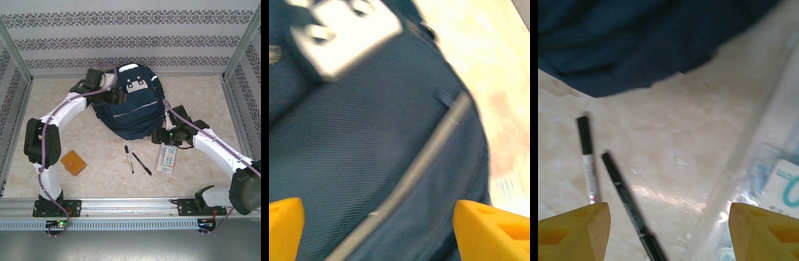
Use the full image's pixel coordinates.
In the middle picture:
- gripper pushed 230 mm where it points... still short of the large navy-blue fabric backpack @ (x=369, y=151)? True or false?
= False
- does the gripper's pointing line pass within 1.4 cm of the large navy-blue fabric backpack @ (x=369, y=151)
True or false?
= False
